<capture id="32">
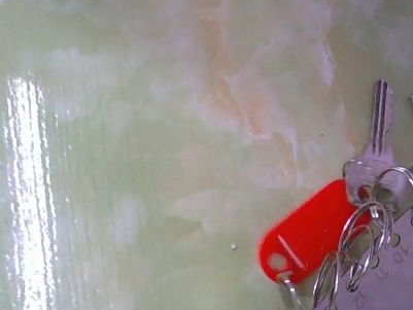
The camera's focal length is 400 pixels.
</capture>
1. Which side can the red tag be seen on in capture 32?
Right
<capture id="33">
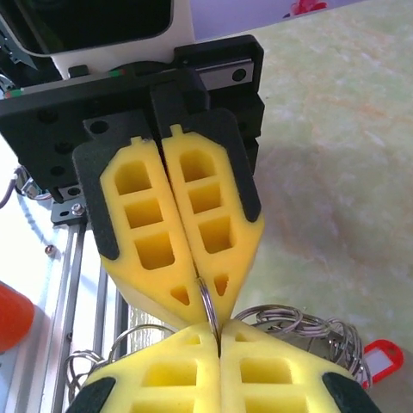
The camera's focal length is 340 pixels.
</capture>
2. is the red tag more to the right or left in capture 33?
Right
